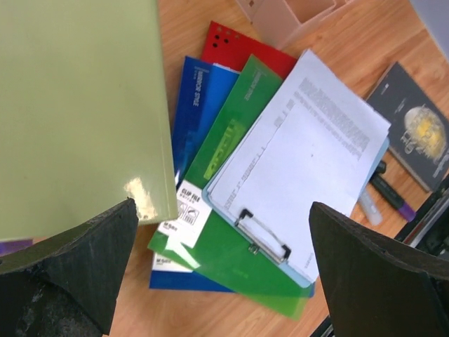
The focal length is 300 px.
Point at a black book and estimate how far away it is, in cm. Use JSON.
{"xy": [425, 138], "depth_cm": 57.6}
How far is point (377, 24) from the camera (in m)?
0.604
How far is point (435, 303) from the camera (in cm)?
6.2
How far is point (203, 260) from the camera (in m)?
0.388
